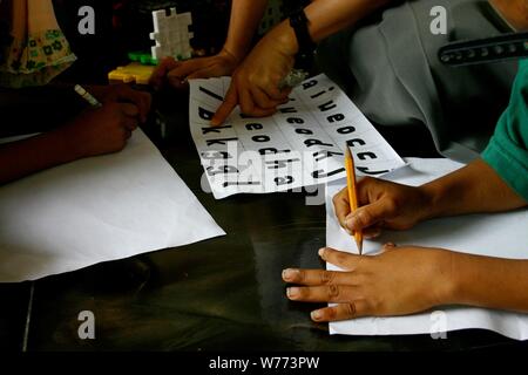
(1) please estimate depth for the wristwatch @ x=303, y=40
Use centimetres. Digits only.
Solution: 125.5
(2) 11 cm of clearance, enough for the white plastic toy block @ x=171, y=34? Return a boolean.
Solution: true
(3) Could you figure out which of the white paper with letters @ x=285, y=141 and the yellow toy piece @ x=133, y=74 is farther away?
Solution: yellow toy piece
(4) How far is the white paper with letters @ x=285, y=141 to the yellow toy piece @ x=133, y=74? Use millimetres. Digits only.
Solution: 292
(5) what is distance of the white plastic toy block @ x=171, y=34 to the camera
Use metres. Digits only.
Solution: 1.366
